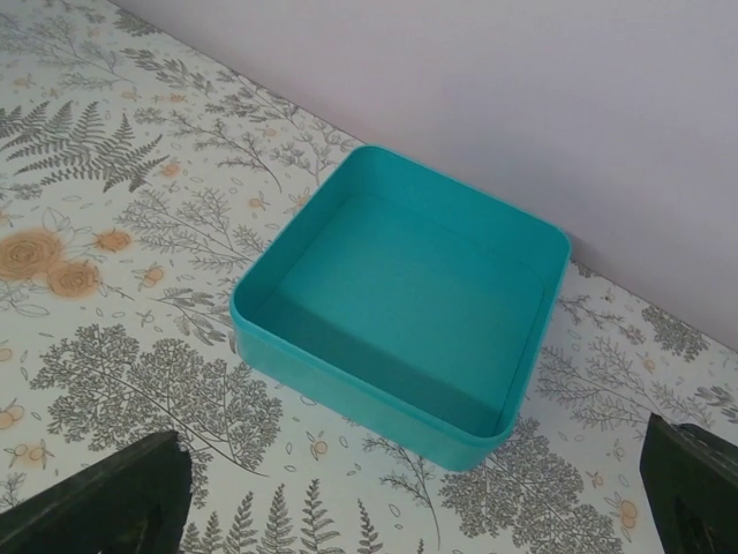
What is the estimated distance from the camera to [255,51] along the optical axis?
0.499m

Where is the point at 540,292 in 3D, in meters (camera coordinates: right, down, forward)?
(0.139, 0.013, 0.388)

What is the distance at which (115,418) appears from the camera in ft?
1.014

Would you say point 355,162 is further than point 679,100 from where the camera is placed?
Yes

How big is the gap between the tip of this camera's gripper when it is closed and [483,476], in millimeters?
241

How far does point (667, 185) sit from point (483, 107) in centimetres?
14.8

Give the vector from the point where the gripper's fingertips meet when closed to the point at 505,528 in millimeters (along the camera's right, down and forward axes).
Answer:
(72, 117, 197)

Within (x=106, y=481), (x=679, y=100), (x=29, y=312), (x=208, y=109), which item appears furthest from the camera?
(x=208, y=109)

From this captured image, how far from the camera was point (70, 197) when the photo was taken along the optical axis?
1.318 feet

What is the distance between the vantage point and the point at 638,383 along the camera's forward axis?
0.357m

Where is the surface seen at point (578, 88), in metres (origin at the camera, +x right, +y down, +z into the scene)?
(0.144, -0.129, 0.327)

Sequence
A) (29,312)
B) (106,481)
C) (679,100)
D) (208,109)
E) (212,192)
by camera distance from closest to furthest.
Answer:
1. (106,481)
2. (679,100)
3. (29,312)
4. (212,192)
5. (208,109)

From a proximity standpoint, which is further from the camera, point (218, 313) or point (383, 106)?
point (383, 106)

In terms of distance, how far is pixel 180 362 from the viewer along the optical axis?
33.3 centimetres

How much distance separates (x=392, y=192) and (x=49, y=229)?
257 millimetres

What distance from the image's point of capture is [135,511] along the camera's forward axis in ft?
0.273

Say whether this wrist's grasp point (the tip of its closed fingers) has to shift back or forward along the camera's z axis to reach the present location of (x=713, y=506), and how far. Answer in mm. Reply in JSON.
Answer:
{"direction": "back", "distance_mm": 21}

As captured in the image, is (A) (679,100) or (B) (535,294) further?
(B) (535,294)

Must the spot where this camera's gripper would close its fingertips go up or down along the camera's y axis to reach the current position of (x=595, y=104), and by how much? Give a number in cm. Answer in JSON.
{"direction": "up", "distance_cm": 15.4}

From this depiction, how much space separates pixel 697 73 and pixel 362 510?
327 millimetres

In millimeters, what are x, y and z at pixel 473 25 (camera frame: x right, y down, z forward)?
(74, -177, 343)

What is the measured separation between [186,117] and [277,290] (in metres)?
0.213

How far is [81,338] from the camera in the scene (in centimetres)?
33.6

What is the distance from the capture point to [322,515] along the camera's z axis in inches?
11.33

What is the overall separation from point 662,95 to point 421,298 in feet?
0.695

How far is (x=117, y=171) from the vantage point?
423mm

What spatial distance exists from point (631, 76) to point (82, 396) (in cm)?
39.6
